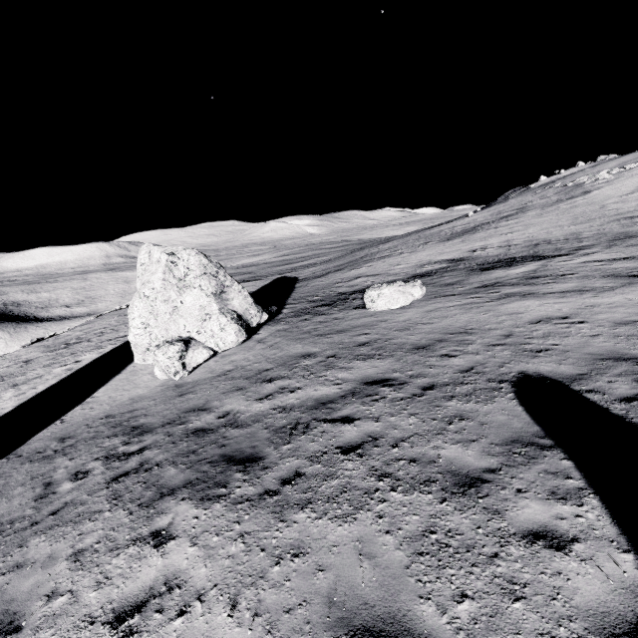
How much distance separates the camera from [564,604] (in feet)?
11.3

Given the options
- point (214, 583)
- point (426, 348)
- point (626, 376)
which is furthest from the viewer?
point (426, 348)

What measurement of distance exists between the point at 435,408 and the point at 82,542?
750cm

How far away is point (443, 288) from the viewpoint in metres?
17.4

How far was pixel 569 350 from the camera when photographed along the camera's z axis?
8555 millimetres

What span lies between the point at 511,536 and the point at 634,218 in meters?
29.6

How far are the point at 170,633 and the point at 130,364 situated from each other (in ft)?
57.1

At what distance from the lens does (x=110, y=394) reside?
49.6ft

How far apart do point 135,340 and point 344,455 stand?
40.3ft

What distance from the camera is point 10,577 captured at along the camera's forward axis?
229 inches

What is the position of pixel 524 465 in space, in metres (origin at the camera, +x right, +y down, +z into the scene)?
(3.40, 2.41, 5.27)

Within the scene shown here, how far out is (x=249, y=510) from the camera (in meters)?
5.47

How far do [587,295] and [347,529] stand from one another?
41.6 feet

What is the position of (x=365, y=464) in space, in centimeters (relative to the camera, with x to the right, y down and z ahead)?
(87, 272, 599)

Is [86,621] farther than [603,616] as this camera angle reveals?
Yes

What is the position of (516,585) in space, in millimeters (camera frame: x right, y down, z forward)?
(2295, 3092, 3699)

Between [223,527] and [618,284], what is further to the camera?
[618,284]

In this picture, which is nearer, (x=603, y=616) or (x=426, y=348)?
(x=603, y=616)

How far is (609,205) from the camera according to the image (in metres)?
28.4

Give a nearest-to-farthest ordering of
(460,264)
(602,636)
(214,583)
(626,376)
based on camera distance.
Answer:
(602,636)
(214,583)
(626,376)
(460,264)

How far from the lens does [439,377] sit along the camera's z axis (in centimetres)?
849

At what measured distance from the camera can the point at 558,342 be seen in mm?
9094

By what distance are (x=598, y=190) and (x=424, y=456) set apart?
43.5 m
